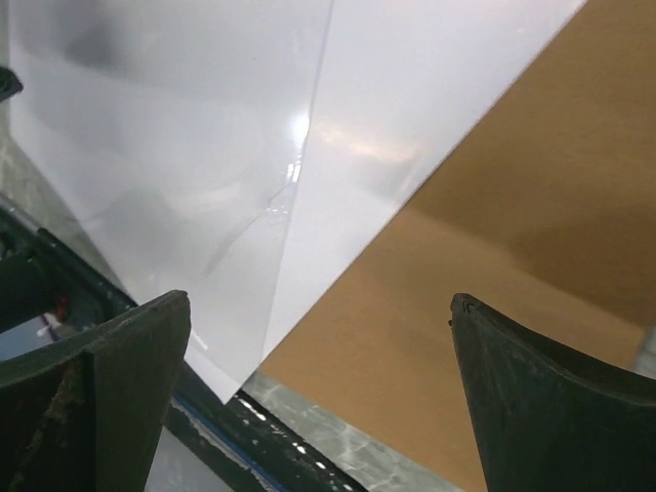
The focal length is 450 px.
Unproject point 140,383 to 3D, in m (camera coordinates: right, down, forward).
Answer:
(-0.047, 0.035, 0.113)

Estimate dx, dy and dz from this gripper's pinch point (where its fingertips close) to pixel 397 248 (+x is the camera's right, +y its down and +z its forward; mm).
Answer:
(33, -17, 46)

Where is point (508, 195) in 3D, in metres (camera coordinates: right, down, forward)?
(0.065, -0.018, 0.159)

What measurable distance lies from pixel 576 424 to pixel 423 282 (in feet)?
0.41

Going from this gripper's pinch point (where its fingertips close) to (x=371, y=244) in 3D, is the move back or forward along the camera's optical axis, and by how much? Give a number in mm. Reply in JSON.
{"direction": "forward", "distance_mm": 54}

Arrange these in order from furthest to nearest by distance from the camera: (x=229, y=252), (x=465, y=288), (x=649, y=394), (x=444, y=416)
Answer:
(x=229, y=252) → (x=444, y=416) → (x=465, y=288) → (x=649, y=394)

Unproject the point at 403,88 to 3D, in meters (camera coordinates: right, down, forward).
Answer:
(0.028, -0.059, 0.167)

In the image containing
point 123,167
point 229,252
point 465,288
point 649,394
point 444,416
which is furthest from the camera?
point 123,167

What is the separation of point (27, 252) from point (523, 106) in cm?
45.3

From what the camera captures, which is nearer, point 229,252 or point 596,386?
point 596,386

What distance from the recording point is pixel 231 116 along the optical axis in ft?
0.74

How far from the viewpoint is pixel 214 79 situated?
22.2 centimetres

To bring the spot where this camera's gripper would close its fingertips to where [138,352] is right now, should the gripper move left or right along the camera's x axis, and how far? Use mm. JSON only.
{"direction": "left", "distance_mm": 44}

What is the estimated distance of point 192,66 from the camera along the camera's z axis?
0.23 metres

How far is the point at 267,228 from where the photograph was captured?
241 millimetres

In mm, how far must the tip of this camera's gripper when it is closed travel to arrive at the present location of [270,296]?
117

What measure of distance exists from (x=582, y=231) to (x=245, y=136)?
15.7cm

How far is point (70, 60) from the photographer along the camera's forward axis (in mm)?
291

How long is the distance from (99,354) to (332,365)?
0.17 m

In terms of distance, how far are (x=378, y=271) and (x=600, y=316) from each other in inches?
3.55

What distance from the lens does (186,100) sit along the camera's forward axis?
0.24 meters

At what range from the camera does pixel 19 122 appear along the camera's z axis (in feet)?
1.21

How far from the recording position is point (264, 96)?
20.7 centimetres

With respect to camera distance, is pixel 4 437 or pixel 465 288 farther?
pixel 465 288

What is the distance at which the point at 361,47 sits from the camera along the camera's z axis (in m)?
0.17

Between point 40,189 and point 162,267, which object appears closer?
point 162,267

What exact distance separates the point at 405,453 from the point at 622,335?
0.445ft
